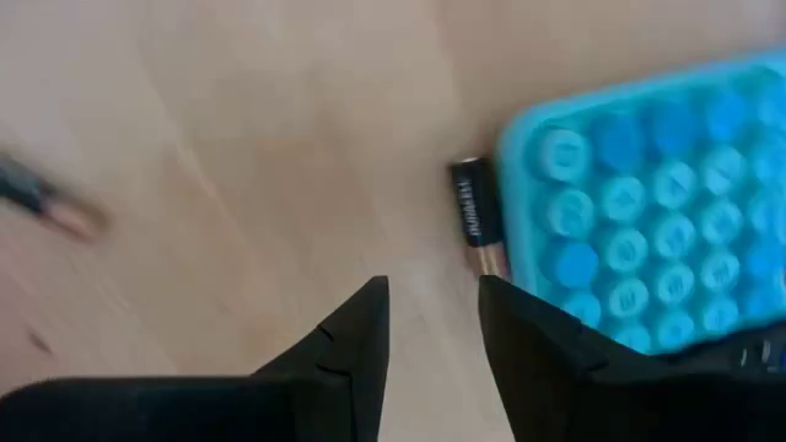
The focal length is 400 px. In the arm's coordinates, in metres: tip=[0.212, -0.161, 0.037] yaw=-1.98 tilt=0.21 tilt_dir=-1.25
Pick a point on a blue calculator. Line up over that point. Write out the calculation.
Blue calculator: at (639, 221)
Where the gripper would land: (404, 247)
Gap right in the picture ≈ 0.076 m
Gap up in the picture ≈ 0.013 m
Picture right, in the arm's axes = (cos(yaw), sin(yaw)) = (cos(-1.98), sin(-1.98)) = (-0.398, -0.917)
Picture up, in the arm's axes = (-sin(yaw), cos(yaw)) = (0.917, -0.398)
Move = gap right × picture right + gap up × picture up = 0.076 × (-0.398, -0.917) + 0.013 × (0.917, -0.398) = (-0.018, -0.075) m
Target = tip + move = (0.212, -0.161) + (-0.018, -0.075) = (0.194, -0.236) m
Distance to move = √((-0.018)² + (-0.075)²) = 0.077 m
Already lined up (within 0.02 m)? 0.077 ≥ 0.02, so no
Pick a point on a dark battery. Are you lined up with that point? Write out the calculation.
Dark battery: at (475, 215)
Where the gripper would land: (404, 247)
Gap right in the picture ≈ 0.024 m
Gap up in the picture ≈ 0.013 m
Picture right, in the arm's axes = (cos(yaw), sin(yaw)) = (cos(-1.98), sin(-1.98)) = (-0.398, -0.917)
Picture up, in the arm's axes = (-sin(yaw), cos(yaw)) = (0.917, -0.398)
Move = gap right × picture right + gap up × picture up = 0.024 × (-0.398, -0.917) + 0.013 × (0.917, -0.398) = (0.002, -0.027) m
Target = tip + move = (0.212, -0.161) + (0.002, -0.027) = (0.214, -0.188) m
Distance to move = √(0.002² + (-0.027)²) = 0.027 m
Lined up (within 0.02 m)? 0.027 ≥ 0.02, so no
